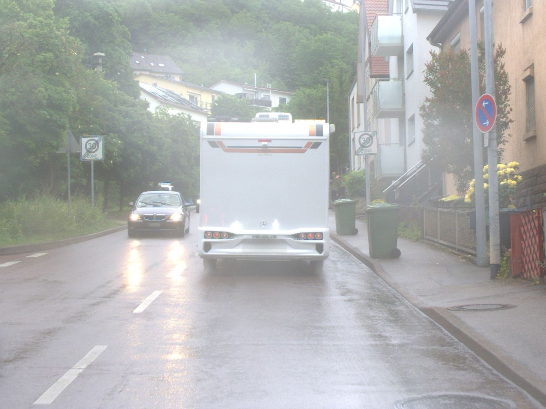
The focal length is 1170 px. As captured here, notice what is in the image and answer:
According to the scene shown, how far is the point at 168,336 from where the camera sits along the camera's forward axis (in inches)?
472

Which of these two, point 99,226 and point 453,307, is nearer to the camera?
point 453,307

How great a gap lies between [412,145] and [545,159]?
74.2ft

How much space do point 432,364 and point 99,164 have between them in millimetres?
40988

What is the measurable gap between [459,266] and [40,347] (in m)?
11.5

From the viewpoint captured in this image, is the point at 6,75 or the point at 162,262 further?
the point at 6,75

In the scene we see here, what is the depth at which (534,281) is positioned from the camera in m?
17.0

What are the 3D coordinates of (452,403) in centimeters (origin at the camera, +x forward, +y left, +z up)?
(818, -126, -139)

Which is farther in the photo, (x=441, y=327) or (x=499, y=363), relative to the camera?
(x=441, y=327)

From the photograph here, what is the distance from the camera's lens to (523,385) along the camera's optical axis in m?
8.81

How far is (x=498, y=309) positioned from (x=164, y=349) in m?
4.33

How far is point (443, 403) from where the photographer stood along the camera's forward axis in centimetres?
817

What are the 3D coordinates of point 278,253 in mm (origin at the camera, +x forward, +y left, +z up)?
(19307, -101, -805)

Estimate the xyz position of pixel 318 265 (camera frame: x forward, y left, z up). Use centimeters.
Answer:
(1990, -77, -103)

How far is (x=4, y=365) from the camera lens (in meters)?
9.95

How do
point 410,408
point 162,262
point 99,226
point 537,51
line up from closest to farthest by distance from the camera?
point 410,408, point 162,262, point 537,51, point 99,226

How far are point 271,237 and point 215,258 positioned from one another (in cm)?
99

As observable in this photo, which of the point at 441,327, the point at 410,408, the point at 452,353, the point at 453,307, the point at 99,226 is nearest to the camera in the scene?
the point at 410,408

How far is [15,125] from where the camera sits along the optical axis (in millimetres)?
30599

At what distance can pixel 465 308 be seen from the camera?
1355 cm

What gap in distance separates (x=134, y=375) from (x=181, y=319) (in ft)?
13.3

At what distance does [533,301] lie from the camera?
14.0 meters

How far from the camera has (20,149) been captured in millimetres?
30463
